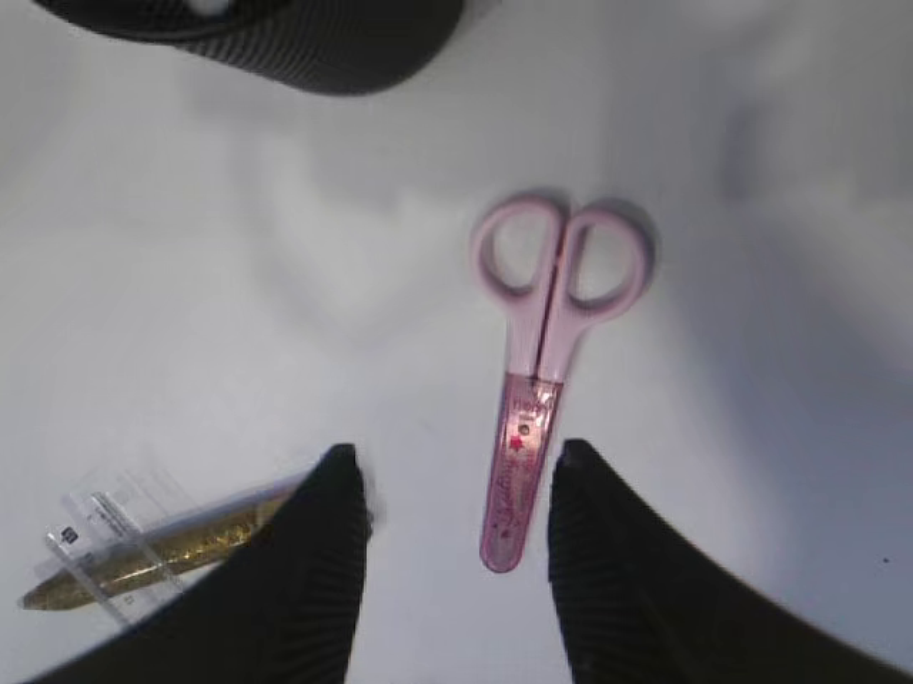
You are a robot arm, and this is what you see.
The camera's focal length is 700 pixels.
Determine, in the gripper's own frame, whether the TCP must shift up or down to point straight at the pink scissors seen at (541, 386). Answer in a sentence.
Move down.
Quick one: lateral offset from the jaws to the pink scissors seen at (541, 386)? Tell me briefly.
Estimate: 1.2 inches right.
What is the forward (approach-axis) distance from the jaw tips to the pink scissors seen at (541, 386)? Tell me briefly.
About 3.6 inches, forward only.
